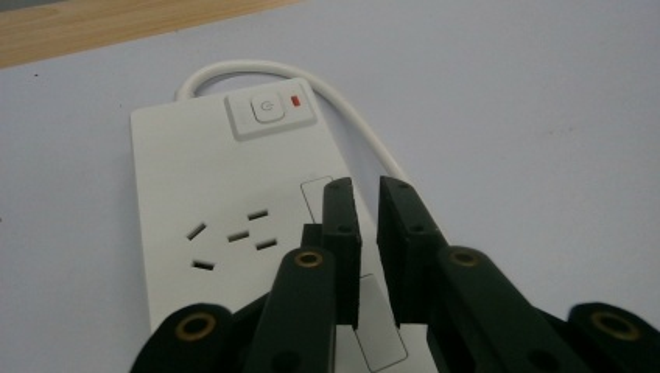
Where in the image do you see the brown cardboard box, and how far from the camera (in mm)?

There isn't a brown cardboard box in this view.

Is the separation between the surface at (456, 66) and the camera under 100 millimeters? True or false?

false

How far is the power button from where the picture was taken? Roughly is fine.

156 millimeters

